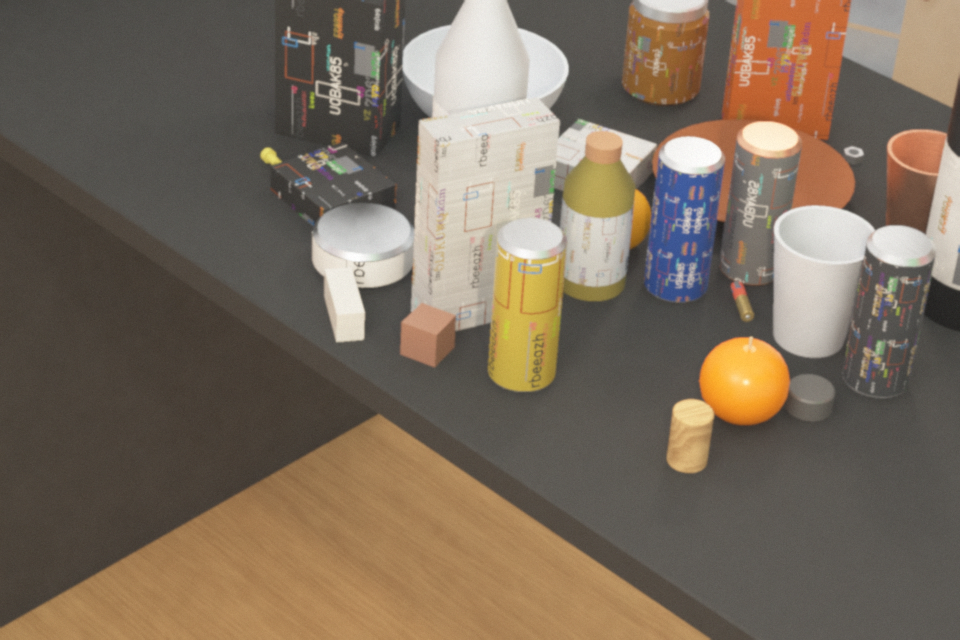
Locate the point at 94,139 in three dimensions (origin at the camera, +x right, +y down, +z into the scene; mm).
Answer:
(-348, -163, 2003)

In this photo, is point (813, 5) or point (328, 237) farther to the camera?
point (813, 5)

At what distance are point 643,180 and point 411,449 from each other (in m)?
1.084

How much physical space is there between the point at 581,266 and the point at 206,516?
1176 millimetres

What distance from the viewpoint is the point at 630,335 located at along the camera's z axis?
1.803 meters

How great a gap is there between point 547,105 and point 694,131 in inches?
5.43

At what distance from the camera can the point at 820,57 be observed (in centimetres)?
201.9

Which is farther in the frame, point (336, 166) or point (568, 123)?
point (568, 123)

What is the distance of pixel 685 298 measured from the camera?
1.836 metres

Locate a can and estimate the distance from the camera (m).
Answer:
(888, 311), 1.699 m

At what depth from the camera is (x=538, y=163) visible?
5.688ft

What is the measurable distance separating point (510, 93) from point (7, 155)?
1.691ft

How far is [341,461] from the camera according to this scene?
297.6 cm

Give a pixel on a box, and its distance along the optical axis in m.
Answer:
[330, 182], 1.917 m

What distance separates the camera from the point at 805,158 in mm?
2017

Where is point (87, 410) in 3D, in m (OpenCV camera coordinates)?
(-0.464, 0.107, 2.623)

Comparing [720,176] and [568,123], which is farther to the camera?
[568,123]

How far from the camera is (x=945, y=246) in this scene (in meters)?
1.801

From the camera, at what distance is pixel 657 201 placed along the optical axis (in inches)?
70.84
